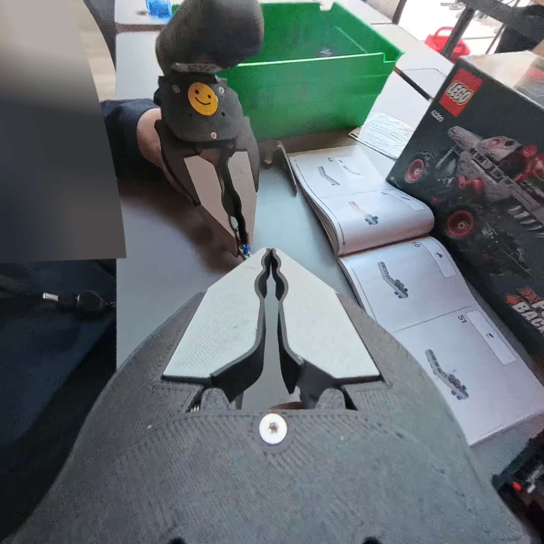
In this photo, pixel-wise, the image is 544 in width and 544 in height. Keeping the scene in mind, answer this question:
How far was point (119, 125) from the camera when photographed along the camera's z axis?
254 millimetres

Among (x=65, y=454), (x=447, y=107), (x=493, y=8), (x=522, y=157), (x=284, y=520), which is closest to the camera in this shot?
(x=284, y=520)

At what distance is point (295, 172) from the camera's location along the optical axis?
0.324 metres

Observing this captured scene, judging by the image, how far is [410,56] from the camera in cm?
56.4

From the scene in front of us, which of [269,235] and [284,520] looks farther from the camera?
[269,235]

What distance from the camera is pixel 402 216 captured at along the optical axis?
267 millimetres

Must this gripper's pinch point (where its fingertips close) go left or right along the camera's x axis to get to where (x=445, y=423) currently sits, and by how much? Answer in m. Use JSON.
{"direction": "right", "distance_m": 0.042}

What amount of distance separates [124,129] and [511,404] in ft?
1.533

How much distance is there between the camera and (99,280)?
1.011 ft

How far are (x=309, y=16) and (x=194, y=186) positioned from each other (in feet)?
1.446

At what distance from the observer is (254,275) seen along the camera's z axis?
4.22 inches

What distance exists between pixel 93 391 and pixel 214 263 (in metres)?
0.207

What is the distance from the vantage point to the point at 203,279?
0.797ft

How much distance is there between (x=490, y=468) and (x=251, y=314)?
0.245 m

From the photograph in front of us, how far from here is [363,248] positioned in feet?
0.871

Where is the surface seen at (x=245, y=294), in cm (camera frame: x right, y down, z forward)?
(-1.1, 0.9, 9.5)

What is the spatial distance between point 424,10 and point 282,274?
4954 millimetres

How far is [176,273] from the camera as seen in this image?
0.245 meters

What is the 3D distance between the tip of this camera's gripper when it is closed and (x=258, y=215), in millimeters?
151

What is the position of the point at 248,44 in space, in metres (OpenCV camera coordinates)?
(-0.015, -0.140, 0.140)

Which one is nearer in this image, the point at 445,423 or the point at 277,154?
the point at 445,423

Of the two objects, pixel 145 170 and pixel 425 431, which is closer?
pixel 425 431

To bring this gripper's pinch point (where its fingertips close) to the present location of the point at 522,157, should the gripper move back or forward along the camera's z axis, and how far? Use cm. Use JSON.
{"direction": "forward", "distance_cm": 3.7}

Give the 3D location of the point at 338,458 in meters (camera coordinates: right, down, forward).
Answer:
(0.013, 0.037, 0.045)

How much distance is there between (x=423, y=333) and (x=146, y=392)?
0.820ft

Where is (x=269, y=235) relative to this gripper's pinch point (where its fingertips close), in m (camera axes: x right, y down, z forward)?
(-0.003, -0.030, 0.124)

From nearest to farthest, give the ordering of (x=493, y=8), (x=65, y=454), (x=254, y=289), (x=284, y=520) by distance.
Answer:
(x=284, y=520) < (x=254, y=289) < (x=65, y=454) < (x=493, y=8)
